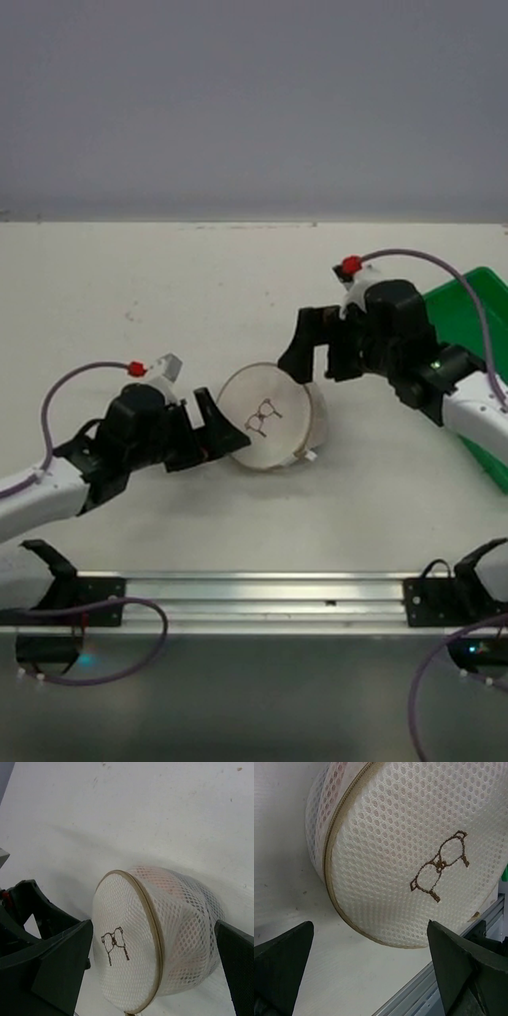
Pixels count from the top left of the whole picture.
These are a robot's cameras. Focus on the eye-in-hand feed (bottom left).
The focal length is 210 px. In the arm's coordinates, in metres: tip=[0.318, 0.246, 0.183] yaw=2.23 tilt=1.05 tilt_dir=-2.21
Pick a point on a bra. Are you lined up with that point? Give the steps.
Bra: pixel (163, 884)
Where the gripper would land if it went straight down: (180, 916)
Gap right in the picture ≈ -0.023 m
Gap up in the picture ≈ 0.036 m
Picture right, in the arm's axes = (cos(yaw), sin(yaw)) = (cos(2.23), sin(2.23)) = (-0.612, 0.790)
Picture up, in the arm's axes = (-sin(yaw), cos(yaw)) = (-0.790, -0.612)
Move = gap right × picture right + gap up × picture up = -0.023 × (-0.612, 0.790) + 0.036 × (-0.790, -0.612) = (-0.014, -0.040) m
Target = tip + move = (0.318, 0.246) + (-0.014, -0.040) = (0.304, 0.206) m
Distance to move = √((-0.014)² + (-0.040)²) = 0.042 m
Lined up (within 0.02 m)? 0.042 ≥ 0.02, so no
